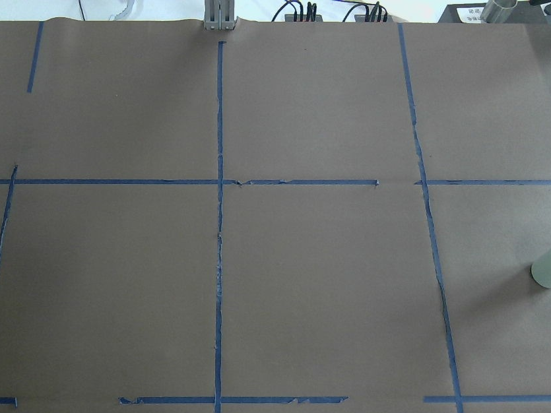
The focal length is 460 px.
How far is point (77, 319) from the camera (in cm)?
80.0
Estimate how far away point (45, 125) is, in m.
0.939
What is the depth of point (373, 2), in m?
1.123
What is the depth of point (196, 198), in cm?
88.9
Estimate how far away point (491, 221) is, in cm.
87.1
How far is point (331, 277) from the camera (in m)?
0.829
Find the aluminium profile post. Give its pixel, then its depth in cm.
(218, 15), 99.2 cm
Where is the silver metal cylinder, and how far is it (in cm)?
(495, 12), 107.6 cm
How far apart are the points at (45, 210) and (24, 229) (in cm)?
5.1
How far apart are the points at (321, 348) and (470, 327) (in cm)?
26.7
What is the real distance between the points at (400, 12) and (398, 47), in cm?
22.2
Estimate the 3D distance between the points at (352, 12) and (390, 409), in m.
0.957
